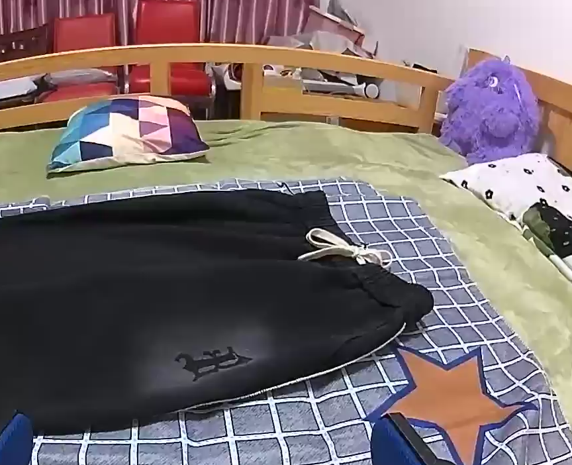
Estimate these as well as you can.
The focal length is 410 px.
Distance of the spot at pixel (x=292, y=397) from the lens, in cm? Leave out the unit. 37.1
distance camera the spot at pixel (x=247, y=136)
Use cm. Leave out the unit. 110.2
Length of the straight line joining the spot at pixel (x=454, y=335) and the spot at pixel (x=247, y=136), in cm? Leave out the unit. 79.5
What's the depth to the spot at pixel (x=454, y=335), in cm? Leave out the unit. 48.3
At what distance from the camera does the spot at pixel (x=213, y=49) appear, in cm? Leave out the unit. 110.9
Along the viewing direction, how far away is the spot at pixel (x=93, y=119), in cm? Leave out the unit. 87.9
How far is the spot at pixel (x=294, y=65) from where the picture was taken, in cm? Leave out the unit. 120.2
